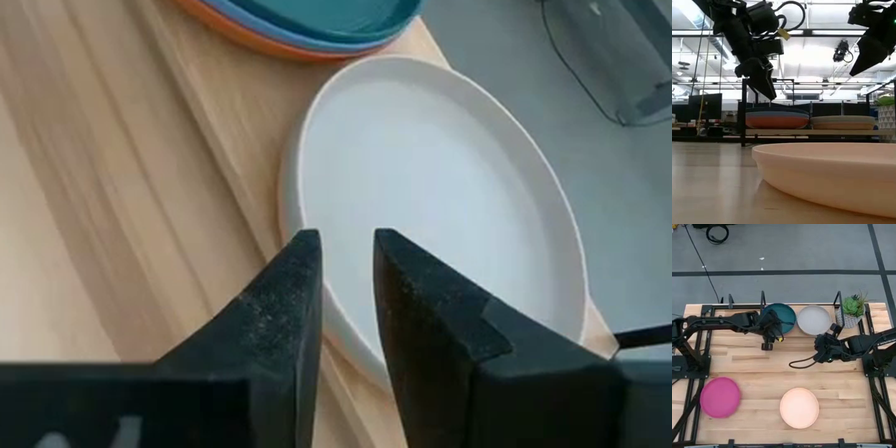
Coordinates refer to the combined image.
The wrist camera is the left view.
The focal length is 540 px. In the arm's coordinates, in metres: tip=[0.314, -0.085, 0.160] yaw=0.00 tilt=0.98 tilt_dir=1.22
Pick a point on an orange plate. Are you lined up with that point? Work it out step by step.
Orange plate: at (207, 12)
Going straight down, the gripper lands at: (147, 373)
Gap right in the picture ≈ -0.015 m (as if seen from straight overhead; perspective puts the point's pixel right of the landing spot)
Gap up in the picture ≈ 0.144 m
Picture right, in the arm's axes = (cos(yaw), sin(yaw)) = (cos(0.00), sin(0.00)) = (1.000, 0.000)
Picture up, in the arm's axes = (-sin(yaw), cos(yaw)) = (0.000, 1.000)
Move = gap right × picture right + gap up × picture up = -0.015 × (1.000, 0.000) + 0.144 × (0.000, 1.000) = (-0.015, 0.144) m
Target = tip + move = (0.314, -0.085) + (-0.015, 0.144) = (0.299, 0.059) m
Length of the move = √((-0.015)² + 0.144²) = 0.145 m
Lined up (within 0.02 m)? 0.145 ≥ 0.02, so no
